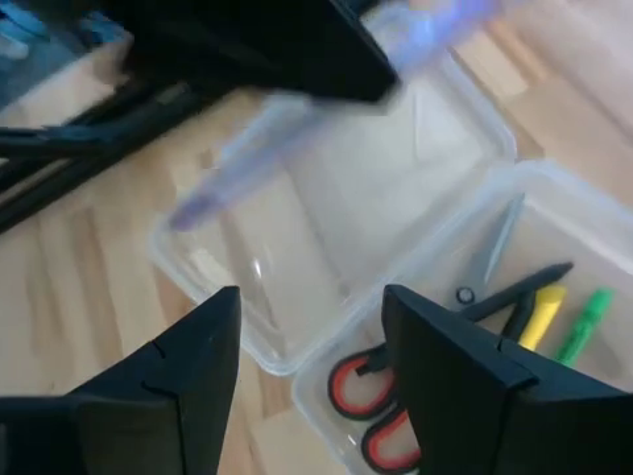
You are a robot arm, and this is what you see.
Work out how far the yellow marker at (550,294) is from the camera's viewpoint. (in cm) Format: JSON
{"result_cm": 25.5}
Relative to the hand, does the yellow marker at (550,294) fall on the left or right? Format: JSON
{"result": "right"}
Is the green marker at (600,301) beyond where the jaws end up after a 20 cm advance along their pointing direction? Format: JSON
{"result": false}
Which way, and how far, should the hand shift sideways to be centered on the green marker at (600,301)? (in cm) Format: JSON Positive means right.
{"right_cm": 17.5}
